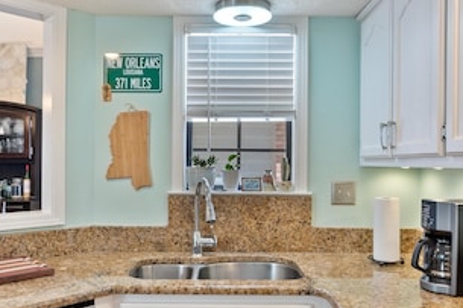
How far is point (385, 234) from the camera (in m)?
1.989
